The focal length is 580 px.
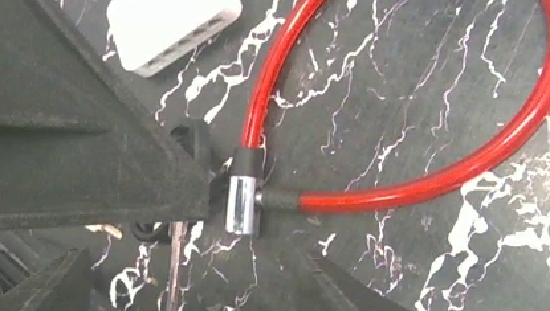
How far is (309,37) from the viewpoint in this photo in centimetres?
41.4

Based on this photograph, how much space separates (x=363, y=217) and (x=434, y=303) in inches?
2.60

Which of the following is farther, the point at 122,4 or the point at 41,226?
the point at 122,4

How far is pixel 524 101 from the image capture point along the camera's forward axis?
35.0 cm

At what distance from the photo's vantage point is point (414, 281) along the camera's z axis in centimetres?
35.5

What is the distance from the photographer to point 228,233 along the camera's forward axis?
16.27 inches

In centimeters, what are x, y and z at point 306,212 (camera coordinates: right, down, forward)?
(2.0, 3.9, 39.1)

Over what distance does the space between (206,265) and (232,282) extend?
25 mm

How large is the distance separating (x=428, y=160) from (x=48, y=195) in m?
0.28

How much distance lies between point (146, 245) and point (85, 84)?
32.5 centimetres

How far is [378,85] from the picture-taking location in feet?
1.27

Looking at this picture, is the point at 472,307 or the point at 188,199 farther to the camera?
the point at 472,307

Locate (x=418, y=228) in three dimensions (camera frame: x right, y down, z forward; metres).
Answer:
(0.085, 0.045, 0.360)

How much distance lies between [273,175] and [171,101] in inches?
4.35

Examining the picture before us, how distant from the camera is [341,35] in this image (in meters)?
0.40

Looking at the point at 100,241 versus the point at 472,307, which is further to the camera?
the point at 100,241

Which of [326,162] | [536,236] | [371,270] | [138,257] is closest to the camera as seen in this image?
[536,236]

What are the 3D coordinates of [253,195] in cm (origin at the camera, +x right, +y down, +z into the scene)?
(-1.5, 2.7, 39.0)

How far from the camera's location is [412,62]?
0.38 meters

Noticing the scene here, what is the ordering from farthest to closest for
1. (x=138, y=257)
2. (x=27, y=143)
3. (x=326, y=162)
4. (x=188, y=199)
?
(x=138, y=257), (x=326, y=162), (x=188, y=199), (x=27, y=143)

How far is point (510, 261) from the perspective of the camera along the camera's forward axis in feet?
1.10

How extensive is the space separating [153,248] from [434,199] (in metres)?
0.21

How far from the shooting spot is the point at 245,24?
43.9 centimetres
